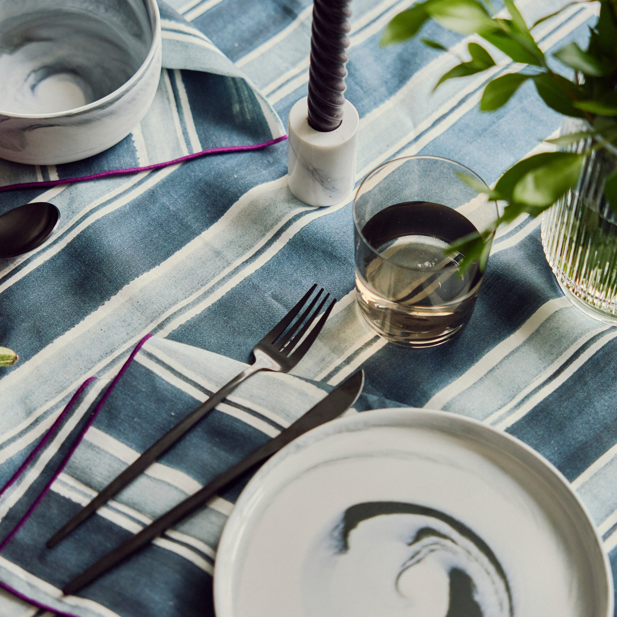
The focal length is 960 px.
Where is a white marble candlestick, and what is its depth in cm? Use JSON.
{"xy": [322, 157], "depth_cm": 57.5}
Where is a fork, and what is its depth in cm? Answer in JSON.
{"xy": [266, 360], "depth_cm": 55.1}
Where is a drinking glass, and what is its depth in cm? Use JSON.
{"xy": [417, 249], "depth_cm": 56.6}
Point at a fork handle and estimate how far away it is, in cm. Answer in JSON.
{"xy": [156, 451], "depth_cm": 51.4}
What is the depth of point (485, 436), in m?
0.500
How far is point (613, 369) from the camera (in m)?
0.552
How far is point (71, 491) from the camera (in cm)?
50.7
